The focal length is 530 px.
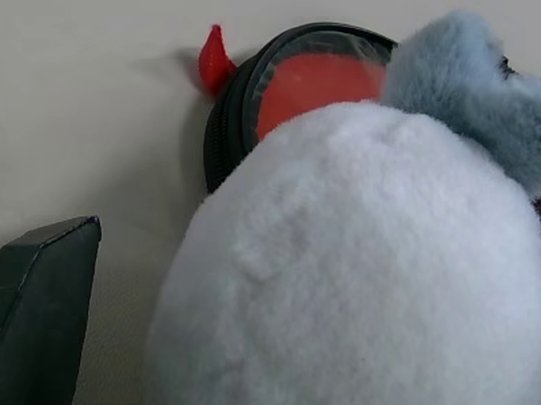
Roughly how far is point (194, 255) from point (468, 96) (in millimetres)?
52

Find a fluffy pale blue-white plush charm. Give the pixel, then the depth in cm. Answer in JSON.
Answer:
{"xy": [361, 286], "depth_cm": 6.6}

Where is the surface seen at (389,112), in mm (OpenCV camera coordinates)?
(18, -14, 83)

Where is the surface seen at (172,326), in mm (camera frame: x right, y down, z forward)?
(-13, 16, 70)

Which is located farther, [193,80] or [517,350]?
[193,80]

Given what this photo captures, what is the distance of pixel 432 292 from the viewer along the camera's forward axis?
0.066 m

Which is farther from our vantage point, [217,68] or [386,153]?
[217,68]

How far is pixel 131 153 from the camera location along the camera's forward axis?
0.140 m

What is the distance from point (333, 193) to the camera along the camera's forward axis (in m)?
0.069

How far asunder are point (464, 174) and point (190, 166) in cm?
8.6

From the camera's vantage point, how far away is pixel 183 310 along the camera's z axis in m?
0.070

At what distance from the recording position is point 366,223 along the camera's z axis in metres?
0.068

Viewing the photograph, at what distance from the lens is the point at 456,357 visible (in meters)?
0.065

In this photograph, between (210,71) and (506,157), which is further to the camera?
(210,71)

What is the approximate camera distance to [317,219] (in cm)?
6.8

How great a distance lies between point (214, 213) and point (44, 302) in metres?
0.027

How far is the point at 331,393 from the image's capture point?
6.3 cm
